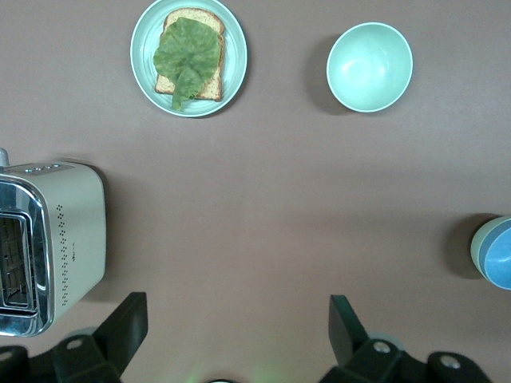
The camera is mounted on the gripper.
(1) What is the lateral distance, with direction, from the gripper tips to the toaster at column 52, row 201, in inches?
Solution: 11.3 in left
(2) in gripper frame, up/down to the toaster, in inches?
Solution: 1.1 in up
